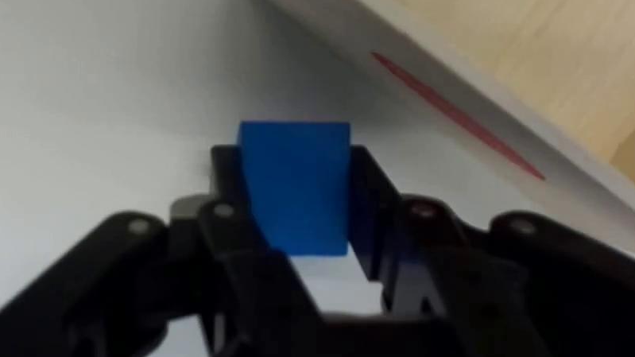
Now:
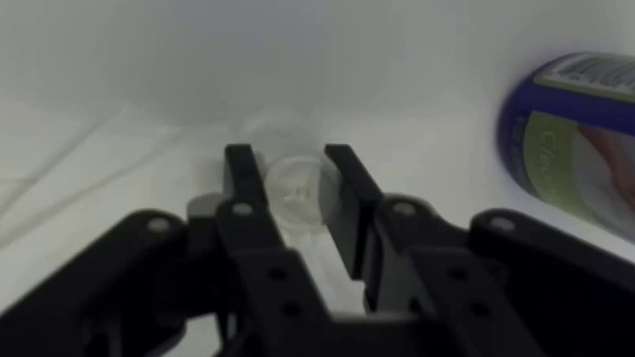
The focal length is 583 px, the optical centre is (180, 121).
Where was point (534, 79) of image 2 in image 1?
out of view
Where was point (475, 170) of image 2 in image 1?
out of view
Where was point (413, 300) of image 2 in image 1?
on the gripper
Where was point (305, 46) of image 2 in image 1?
out of view
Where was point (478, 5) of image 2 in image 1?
out of view
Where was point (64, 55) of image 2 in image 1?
out of view
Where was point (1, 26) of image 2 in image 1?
out of view
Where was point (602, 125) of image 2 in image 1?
out of view
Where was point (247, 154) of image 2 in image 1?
on the gripper
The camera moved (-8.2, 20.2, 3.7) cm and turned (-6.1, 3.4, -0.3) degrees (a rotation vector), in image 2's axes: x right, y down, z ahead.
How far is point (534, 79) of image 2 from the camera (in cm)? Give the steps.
Match in image 1: out of view, so can't triangulate
Estimated depth ≈ 18.3 cm
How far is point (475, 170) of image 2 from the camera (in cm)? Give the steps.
Match in image 1: out of view, so can't triangulate
Estimated depth ≈ 19.4 cm
